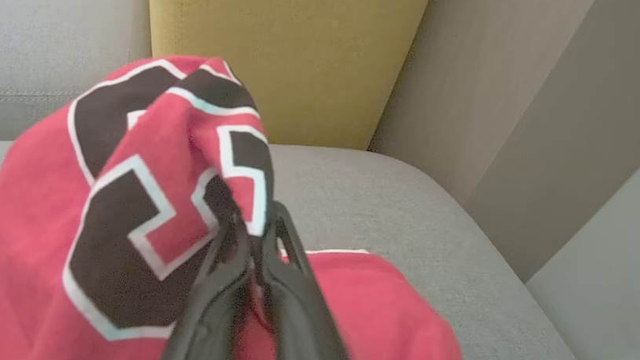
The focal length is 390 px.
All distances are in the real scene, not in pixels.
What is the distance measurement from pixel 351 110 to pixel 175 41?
23.3cm

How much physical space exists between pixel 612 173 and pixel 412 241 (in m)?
0.328

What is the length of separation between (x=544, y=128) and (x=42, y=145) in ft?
1.428

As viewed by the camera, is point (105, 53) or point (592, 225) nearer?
point (105, 53)

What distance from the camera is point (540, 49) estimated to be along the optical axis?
37.1 cm

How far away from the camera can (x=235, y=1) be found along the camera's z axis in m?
0.374

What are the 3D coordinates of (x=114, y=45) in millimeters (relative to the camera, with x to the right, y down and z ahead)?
(-299, -199, 527)

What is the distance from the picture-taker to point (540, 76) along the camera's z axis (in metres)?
0.373

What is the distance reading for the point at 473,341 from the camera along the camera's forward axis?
0.265 m

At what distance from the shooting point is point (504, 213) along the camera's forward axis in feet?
1.659

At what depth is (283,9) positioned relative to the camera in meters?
0.392

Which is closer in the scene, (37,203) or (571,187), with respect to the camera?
(37,203)

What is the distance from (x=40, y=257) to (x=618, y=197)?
0.632 m

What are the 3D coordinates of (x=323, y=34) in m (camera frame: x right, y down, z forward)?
(0.003, -0.157, 0.424)

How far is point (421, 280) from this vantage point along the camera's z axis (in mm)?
295

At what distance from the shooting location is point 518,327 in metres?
0.288

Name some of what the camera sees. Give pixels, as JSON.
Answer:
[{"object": "garment", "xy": [9, 341]}]
